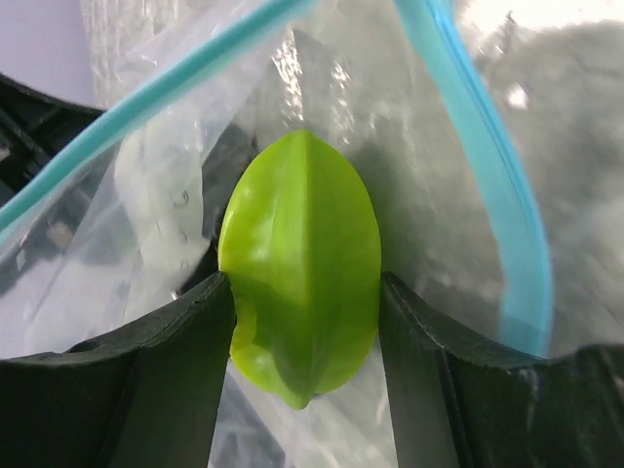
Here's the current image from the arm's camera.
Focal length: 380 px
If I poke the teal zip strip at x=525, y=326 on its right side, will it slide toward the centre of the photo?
Yes
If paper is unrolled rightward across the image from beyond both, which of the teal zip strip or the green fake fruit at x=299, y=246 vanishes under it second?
The teal zip strip
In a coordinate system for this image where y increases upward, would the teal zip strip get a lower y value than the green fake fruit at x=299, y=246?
Yes
